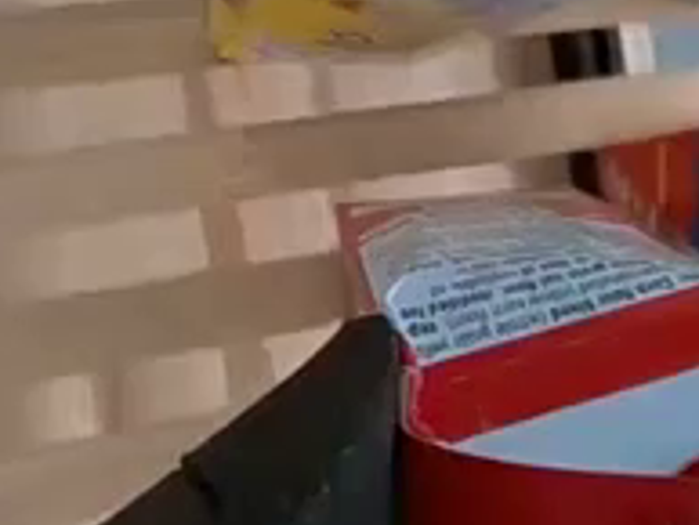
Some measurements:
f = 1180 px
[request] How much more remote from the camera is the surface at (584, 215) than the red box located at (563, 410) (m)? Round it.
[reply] 0.03
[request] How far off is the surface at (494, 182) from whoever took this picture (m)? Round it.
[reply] 0.25
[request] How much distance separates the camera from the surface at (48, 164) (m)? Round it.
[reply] 0.22
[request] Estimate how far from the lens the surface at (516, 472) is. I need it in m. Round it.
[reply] 0.09
